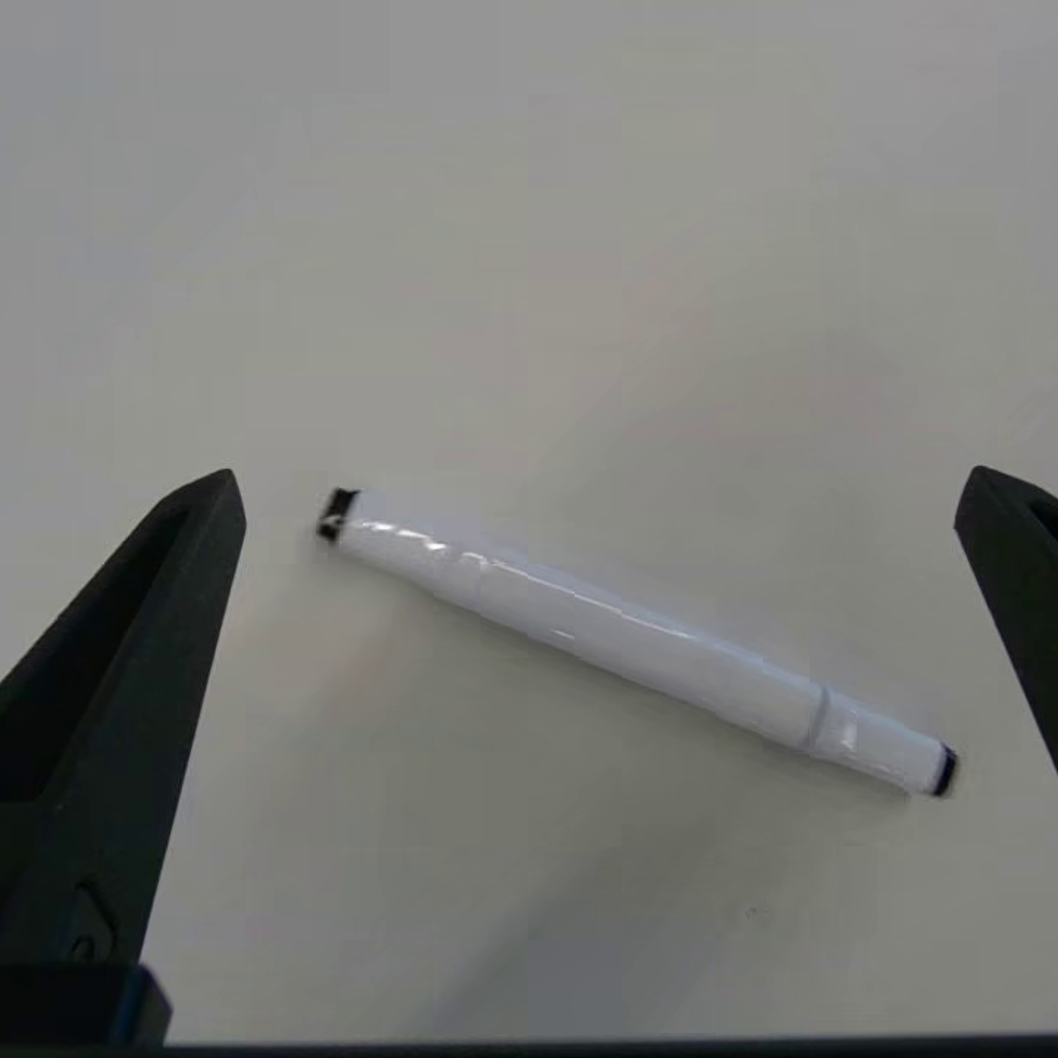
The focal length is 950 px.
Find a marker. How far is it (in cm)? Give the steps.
Position in the image: (478, 575)
Edges: (326, 508), (951, 779)
Span in the image = sqrt((951 - 326)**2 + (779 - 508)**2) = 681 px
True span ~ 15.4 cm
Depth = focal length * true span / span in the image = 950 * 15.4 / 681 = 21.5 cm
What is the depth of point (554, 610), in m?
0.20
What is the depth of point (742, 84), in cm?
22.5
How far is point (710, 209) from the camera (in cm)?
22.2
